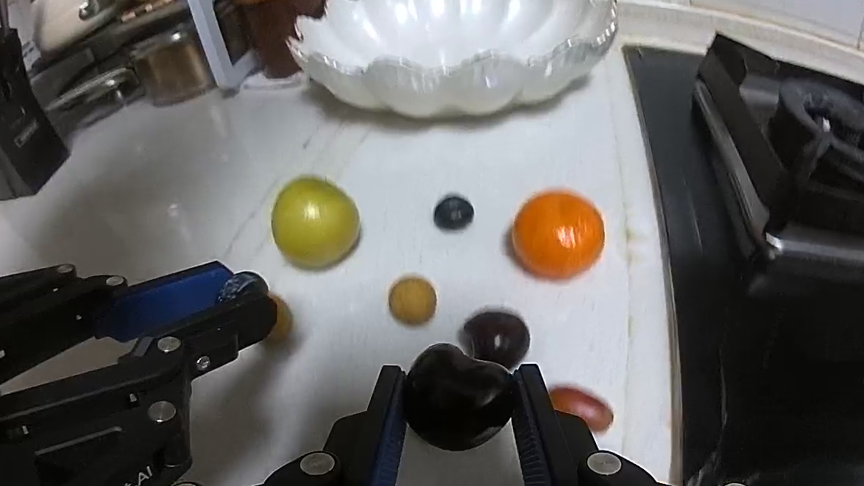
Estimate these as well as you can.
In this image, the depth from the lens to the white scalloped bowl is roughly 43.8cm.
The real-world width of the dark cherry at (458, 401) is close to 2.8cm.
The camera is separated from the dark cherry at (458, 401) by 10.6cm.
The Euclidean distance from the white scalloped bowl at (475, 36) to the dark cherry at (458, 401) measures 42.5cm.
